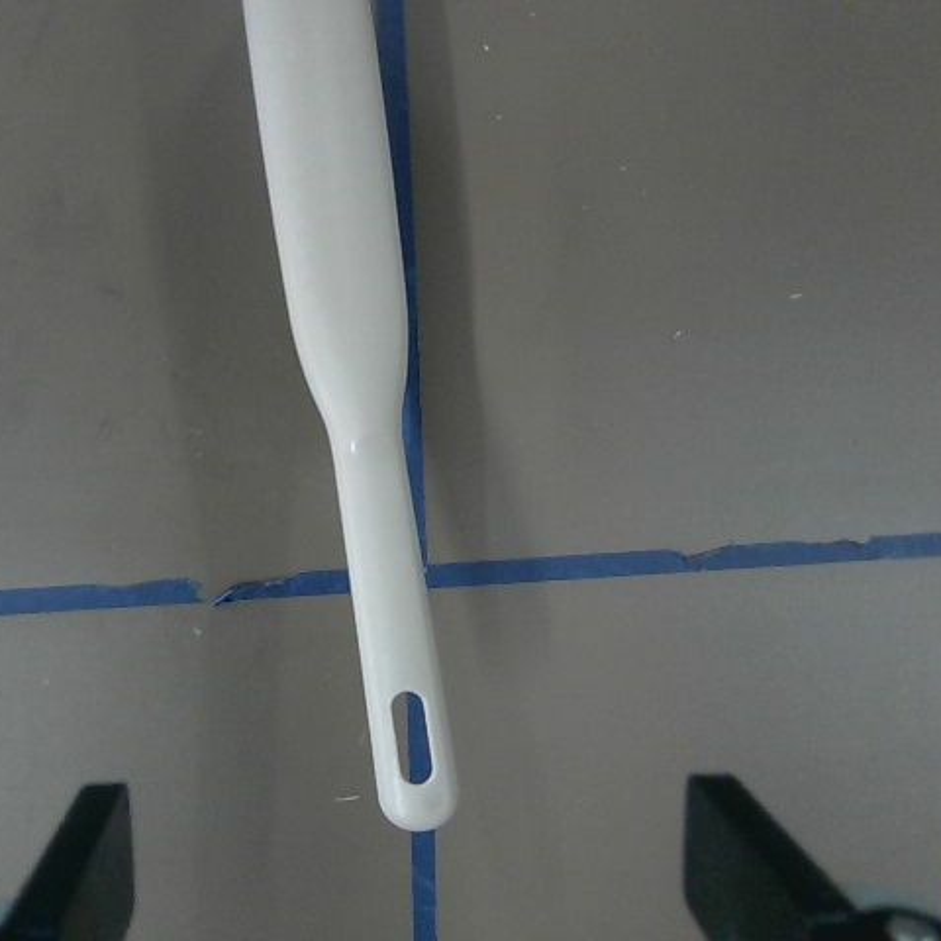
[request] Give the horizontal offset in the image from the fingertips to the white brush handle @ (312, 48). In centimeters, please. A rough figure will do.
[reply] 2 centimeters left
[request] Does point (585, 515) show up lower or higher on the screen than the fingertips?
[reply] higher
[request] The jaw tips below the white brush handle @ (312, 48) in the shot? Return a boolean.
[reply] true
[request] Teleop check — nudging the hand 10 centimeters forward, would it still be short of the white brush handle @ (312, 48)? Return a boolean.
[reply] true
